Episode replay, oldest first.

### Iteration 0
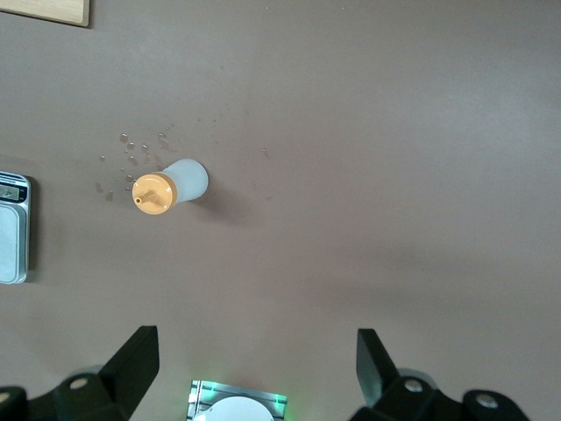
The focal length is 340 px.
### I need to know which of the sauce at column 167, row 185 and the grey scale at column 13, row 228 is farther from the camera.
the grey scale


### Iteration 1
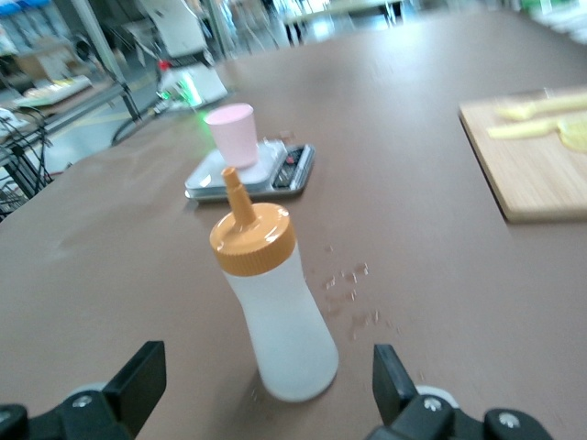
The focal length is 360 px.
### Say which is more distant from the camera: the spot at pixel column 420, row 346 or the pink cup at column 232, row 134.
the pink cup at column 232, row 134

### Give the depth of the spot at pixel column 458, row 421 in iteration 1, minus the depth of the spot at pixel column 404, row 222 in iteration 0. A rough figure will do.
-20 inches

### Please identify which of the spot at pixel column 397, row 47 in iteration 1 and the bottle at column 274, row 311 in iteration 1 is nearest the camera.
the bottle at column 274, row 311 in iteration 1


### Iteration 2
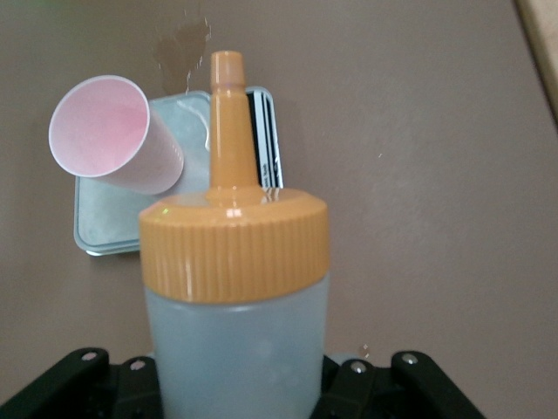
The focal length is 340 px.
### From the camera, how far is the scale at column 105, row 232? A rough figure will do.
12 inches

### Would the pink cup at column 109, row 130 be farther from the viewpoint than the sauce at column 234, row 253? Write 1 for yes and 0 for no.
1

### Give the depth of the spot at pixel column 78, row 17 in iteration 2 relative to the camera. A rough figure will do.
17 inches

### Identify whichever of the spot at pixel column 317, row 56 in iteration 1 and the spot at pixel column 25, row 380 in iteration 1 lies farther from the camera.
the spot at pixel column 317, row 56 in iteration 1

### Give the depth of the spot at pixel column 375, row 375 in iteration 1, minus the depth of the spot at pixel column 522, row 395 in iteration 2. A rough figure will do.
-5 inches

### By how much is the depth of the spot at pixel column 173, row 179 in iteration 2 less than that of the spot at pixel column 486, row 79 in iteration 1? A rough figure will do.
19 inches

